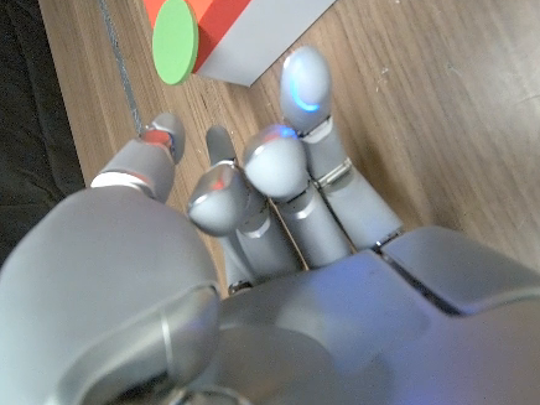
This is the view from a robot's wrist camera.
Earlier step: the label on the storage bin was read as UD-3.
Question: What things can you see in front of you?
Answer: Robotic hand, red and white object, green disc, thin cord, wood-grain surface, dark fabric

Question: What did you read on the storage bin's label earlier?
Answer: UD-3

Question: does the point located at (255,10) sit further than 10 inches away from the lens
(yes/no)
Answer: No.

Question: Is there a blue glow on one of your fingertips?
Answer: Yes, one of my fingertips has a blue glow.

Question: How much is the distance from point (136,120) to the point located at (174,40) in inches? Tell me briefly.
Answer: Approximately 9.4 inches.

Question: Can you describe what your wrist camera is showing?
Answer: My grey robotic hand is over a wood-grain surface, near a red and white object with a round green part.

